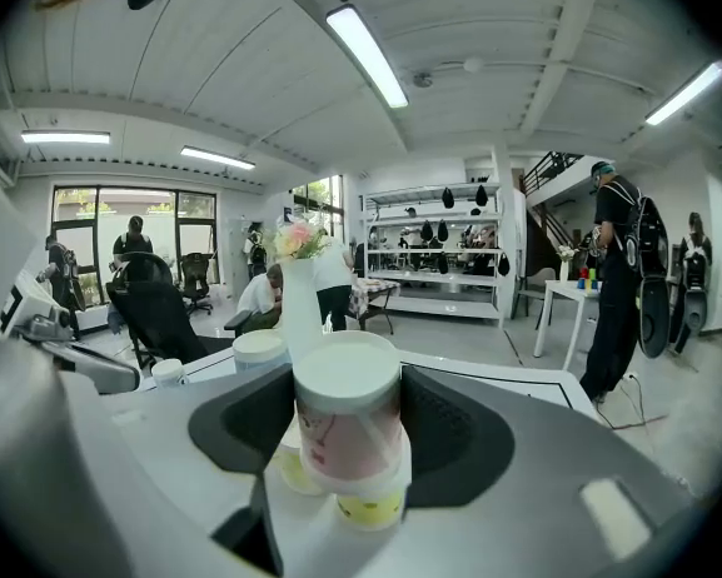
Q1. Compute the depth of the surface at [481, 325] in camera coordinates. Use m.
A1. 2.35

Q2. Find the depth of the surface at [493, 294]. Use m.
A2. 2.67

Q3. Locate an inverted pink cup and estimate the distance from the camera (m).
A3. [345, 436], 0.07 m

